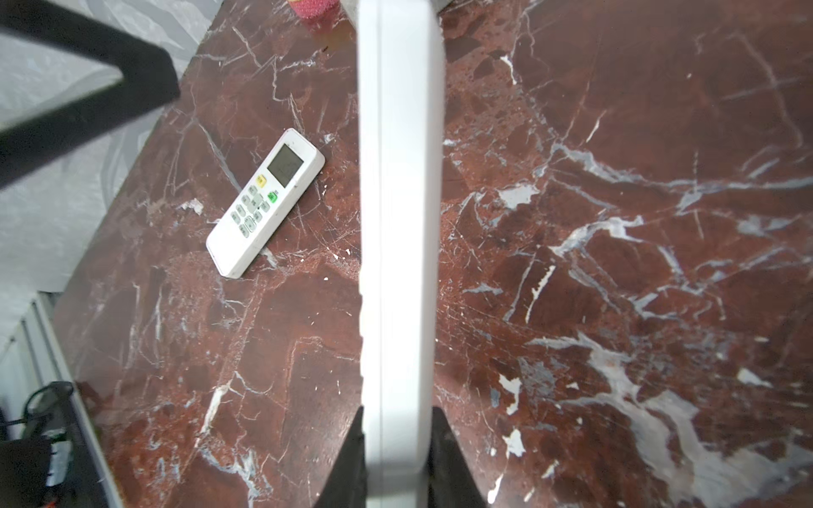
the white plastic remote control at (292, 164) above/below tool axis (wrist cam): up by 4.2 cm
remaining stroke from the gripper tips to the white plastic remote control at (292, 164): 19.2 cm
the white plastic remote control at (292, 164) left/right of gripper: left
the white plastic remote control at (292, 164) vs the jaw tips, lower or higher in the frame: higher
